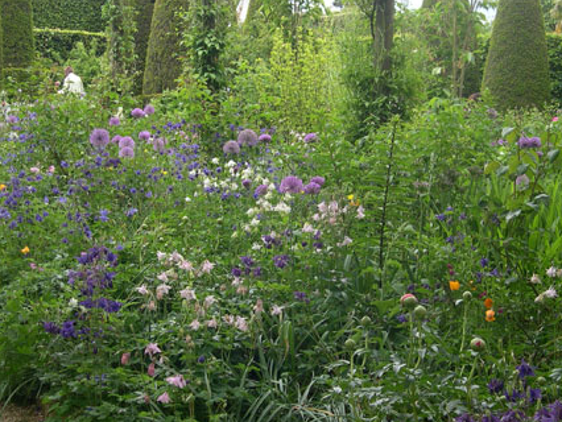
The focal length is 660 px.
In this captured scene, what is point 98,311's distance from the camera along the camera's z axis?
8.39 feet

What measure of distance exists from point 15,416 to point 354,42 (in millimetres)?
4625

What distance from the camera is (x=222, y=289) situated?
275cm

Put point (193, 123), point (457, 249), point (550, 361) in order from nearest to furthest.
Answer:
point (550, 361)
point (457, 249)
point (193, 123)

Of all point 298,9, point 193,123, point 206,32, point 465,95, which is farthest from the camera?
point 465,95

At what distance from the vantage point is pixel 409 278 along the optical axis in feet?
9.64

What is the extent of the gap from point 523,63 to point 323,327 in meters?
11.1

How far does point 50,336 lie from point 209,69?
19.4ft

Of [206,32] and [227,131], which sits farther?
[206,32]

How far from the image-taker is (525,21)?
493 inches

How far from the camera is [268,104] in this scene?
23.3 ft

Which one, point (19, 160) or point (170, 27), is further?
point (170, 27)

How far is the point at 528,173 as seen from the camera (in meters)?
2.74

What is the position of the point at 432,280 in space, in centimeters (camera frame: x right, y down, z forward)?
(65, 30, 288)

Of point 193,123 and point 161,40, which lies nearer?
point 193,123

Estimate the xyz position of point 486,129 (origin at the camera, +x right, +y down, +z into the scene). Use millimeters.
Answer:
(1470, -585, 4758)

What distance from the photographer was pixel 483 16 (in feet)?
27.2

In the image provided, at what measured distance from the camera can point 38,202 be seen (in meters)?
3.78

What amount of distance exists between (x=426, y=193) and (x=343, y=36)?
3.55m

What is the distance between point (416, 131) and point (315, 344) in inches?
73.9

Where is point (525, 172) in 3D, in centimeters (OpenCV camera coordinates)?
(99, -16, 270)

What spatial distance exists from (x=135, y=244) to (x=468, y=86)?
42.8 ft

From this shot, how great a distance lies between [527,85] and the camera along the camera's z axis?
40.9ft
